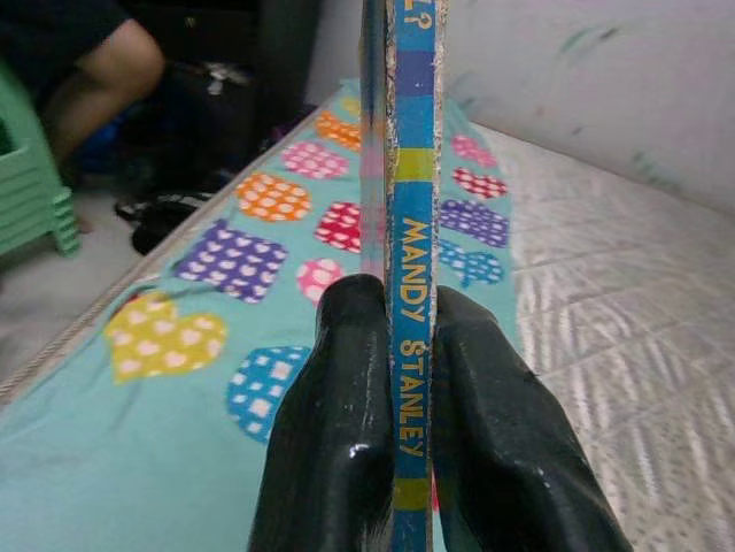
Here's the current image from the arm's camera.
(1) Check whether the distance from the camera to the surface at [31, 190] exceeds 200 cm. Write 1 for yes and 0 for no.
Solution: 0
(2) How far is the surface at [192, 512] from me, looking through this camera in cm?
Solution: ~38 cm
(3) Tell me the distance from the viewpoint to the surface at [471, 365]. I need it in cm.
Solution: ~7 cm
